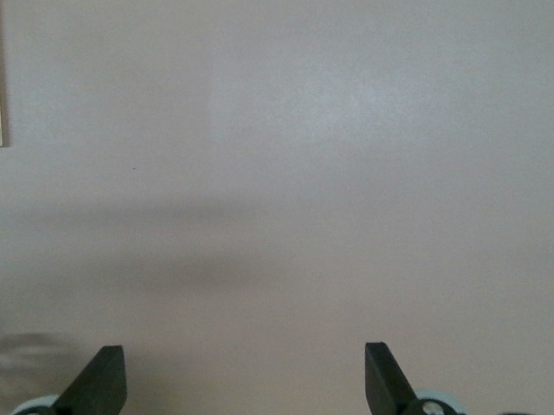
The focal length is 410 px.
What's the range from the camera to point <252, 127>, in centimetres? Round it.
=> 58
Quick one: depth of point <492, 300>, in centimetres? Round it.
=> 62
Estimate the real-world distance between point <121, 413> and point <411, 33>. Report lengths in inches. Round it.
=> 28
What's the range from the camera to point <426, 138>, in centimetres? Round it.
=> 58
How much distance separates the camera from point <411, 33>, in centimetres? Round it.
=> 56
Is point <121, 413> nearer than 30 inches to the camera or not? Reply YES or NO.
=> YES
